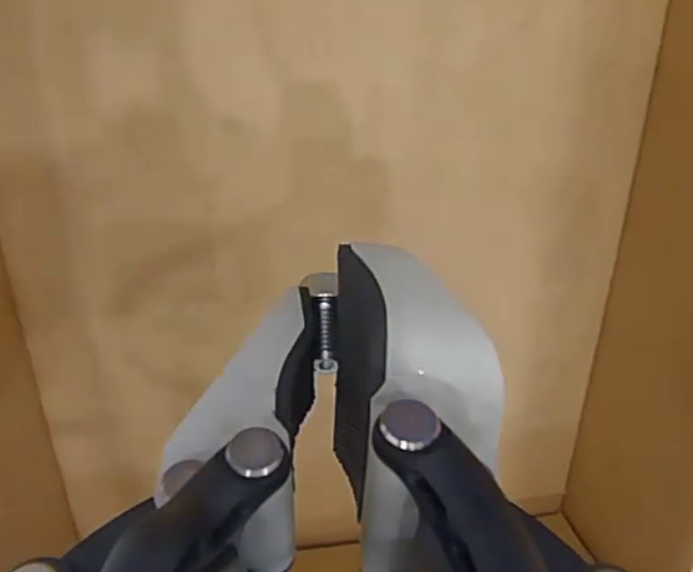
### Estimate the true distance between the thin silver screw located at 322,334 and the point at 615,45. Answer in cm. No need to be exact. Leave out the unit.
13

### Let me know the depth of the point at 399,42. Answer in cm. No need to be exact. Leave out the unit.
17

### Determine whether the thin silver screw located at 322,334 is located at a distance greater than 5 cm from the camera.
yep

### How long would a straight line from the point at 145,79 to the point at 469,490 be (cm)? No need to be exact. Leave out the unit.
14

### At what distance from the camera does the point at 312,208 appear (cm)? No need to be exact. Leave out the unit.
19

### Are the camera and the point at 465,207 separated by more than 10 cm?
yep

